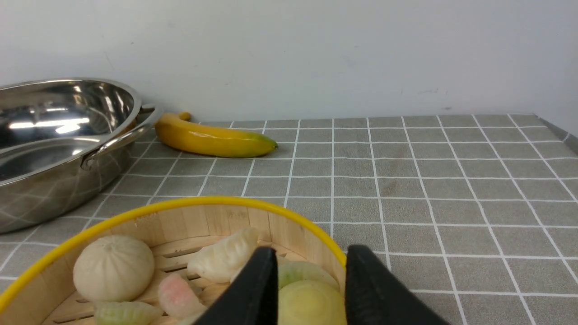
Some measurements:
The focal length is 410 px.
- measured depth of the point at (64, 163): 38.3 centimeters
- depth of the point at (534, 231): 36.6 centimeters
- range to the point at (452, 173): 45.4 centimeters
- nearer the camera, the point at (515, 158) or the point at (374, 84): the point at (515, 158)
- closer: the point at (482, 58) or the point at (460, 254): the point at (460, 254)
